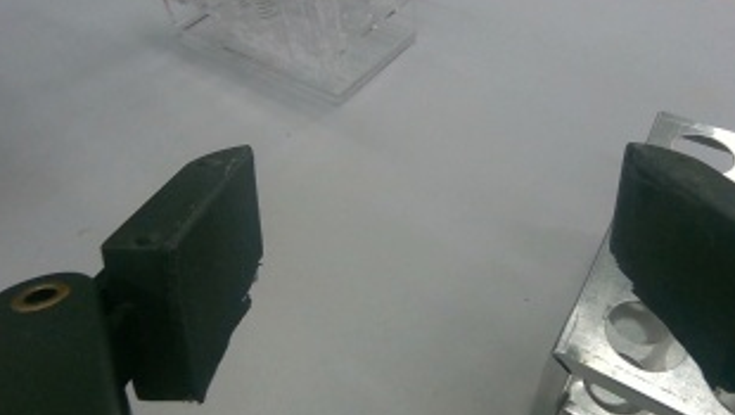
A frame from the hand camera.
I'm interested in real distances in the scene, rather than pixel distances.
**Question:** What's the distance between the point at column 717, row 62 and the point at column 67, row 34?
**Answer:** 44.2 cm

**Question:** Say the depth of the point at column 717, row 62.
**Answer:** 29.3 cm

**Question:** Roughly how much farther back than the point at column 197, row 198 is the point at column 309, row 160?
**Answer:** 19.6 cm

